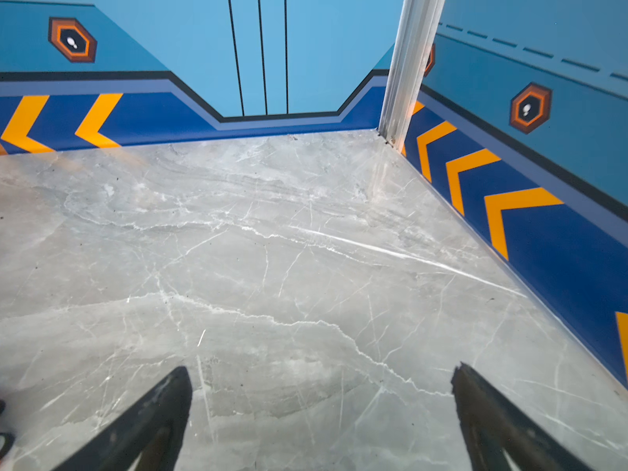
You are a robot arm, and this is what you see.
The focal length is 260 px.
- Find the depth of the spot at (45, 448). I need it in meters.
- Around 0.153 meters.
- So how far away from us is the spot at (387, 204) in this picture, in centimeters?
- Around 31.7 centimeters.
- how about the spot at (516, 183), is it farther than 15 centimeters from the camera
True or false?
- True.
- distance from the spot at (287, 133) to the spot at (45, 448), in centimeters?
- Around 43.4 centimeters.
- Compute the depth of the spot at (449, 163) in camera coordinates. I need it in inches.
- Around 15.5 inches.
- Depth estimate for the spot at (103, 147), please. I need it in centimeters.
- Around 40.5 centimeters.
